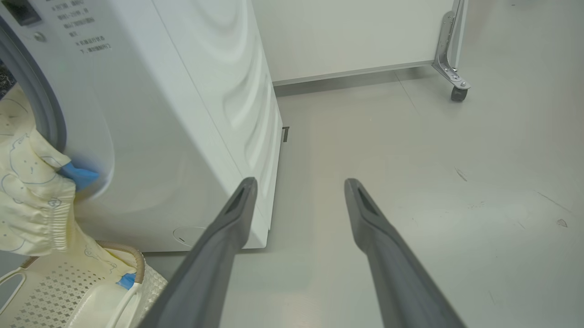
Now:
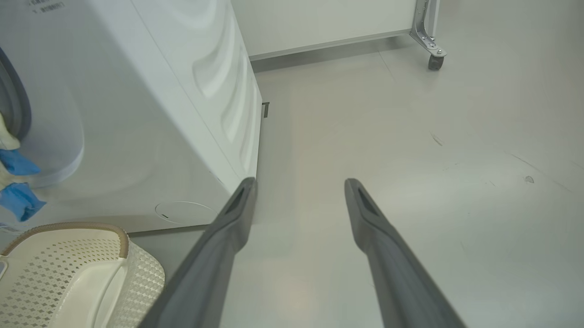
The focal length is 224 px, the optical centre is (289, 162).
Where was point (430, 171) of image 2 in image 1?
[456, 208]
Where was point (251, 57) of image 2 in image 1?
[273, 83]
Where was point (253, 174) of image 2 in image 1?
[271, 200]
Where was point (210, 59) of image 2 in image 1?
[238, 89]
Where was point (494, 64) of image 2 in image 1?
[521, 98]
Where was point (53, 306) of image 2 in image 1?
[63, 322]
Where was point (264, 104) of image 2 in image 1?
[284, 128]
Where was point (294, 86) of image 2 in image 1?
[315, 112]
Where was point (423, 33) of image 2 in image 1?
[446, 65]
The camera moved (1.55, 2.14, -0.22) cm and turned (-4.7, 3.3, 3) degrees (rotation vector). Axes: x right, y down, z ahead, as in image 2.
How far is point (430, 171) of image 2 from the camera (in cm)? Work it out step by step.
Same point in image 1: (456, 208)
Lens distortion: small
Without the rotation = (456, 208) rotated by (4.7, -3.3, -3) degrees = (437, 180)
Shift in y = 180 - 171 = 9 px, too small to triangulate
Depth by eye ≈ 50.7 cm
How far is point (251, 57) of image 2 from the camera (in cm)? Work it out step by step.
Same point in image 1: (273, 83)
Lens distortion: small
Without the rotation = (273, 83) rotated by (4.7, -3.3, -3) degrees = (254, 62)
Shift in y = 62 - 57 = 5 px, too small to triangulate
Depth by eye ≈ 83.2 cm
